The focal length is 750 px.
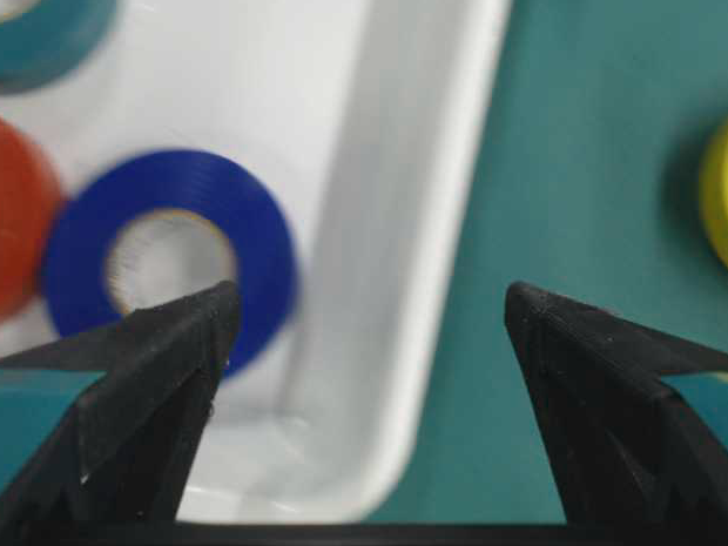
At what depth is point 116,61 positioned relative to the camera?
0.24 metres

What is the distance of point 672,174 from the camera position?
245 millimetres

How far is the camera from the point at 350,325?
232 millimetres

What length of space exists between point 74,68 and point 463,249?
5.44 inches

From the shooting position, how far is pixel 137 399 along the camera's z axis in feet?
0.37

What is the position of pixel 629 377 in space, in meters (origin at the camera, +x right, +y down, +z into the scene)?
(0.036, 0.014, 0.103)

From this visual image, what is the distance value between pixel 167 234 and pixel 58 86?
0.202 feet

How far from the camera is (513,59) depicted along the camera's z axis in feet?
0.81

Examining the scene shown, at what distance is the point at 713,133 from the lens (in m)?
0.25

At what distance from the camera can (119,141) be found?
239 millimetres

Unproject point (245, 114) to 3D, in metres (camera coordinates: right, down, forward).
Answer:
(-0.038, -0.051, 0.241)

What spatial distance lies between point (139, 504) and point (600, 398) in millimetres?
77

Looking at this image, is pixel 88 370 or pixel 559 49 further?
pixel 559 49

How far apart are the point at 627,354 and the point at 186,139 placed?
16.9 cm

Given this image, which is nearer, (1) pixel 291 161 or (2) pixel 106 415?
(2) pixel 106 415

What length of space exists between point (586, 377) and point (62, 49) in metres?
0.19

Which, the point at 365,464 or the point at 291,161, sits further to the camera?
the point at 291,161

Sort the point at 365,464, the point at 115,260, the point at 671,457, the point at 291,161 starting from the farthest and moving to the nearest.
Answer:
the point at 291,161, the point at 115,260, the point at 365,464, the point at 671,457

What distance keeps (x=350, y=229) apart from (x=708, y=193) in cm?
11.3

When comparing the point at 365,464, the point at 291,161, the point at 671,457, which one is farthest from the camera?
the point at 291,161

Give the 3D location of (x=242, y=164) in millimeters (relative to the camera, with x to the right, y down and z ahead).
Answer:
(-39, -35, 240)

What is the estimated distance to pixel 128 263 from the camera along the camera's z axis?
22.4 centimetres

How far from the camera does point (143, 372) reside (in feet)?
0.38
